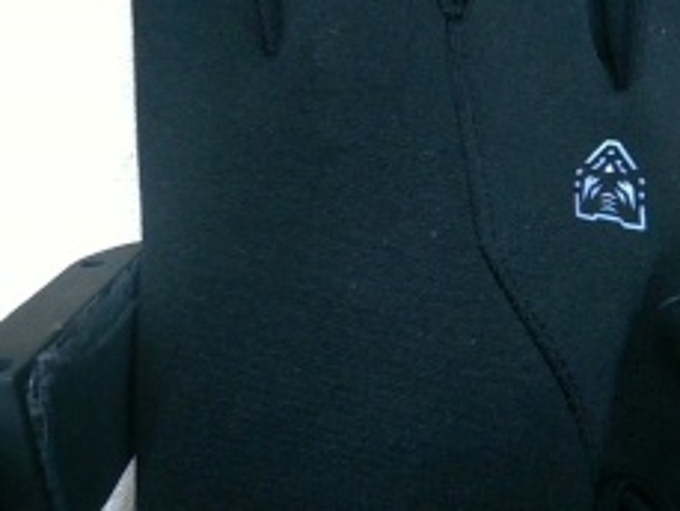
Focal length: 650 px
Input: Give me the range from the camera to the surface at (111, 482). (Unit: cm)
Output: About 8 centimeters from the camera.
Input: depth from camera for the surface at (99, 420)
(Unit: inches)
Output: Estimated at 3 inches.
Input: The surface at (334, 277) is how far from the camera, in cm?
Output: Its depth is about 9 centimeters.
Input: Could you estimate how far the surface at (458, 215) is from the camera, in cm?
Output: That's 9 centimeters.
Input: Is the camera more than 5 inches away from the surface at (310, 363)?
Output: no
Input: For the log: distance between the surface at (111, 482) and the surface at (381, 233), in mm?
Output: It's about 47 millimeters.
